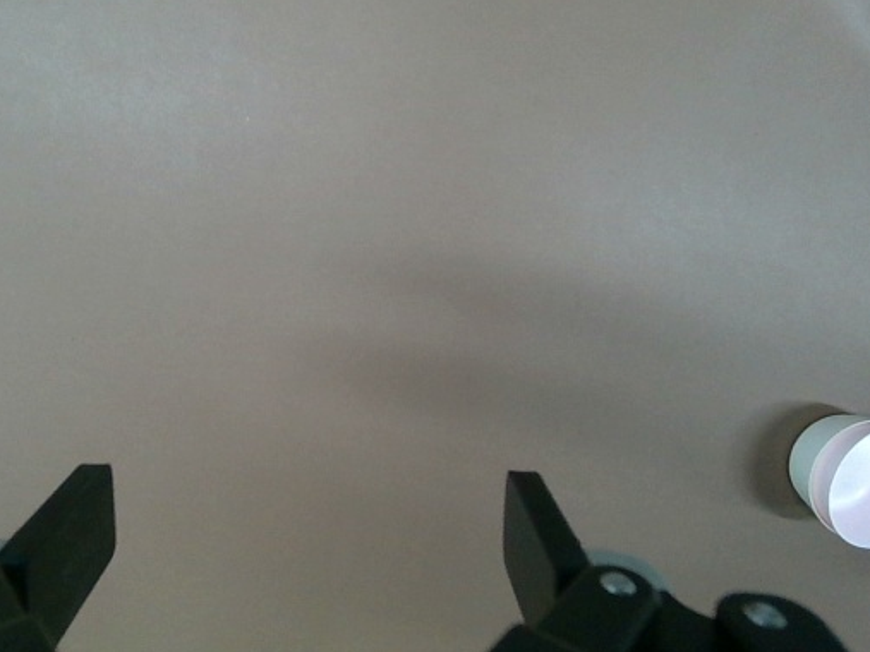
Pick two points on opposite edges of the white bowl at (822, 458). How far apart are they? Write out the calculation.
Physical span ≈ 11.2 cm
Edges: (841, 414), (841, 537)
Span in the image = 537 - 414 = 123 px
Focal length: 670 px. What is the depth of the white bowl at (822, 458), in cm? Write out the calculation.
Distance from the camera = focal length * physical span / span in the image = 670 * 11.2 / 123 = 61.0 cm
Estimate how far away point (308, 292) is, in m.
0.616
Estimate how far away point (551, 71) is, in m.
0.604
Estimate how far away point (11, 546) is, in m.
0.117
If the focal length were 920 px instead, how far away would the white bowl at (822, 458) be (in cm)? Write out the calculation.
Distance from the camera = focal length * physical span / span in the image = 920 * 11.2 / 123 = 83.8 cm
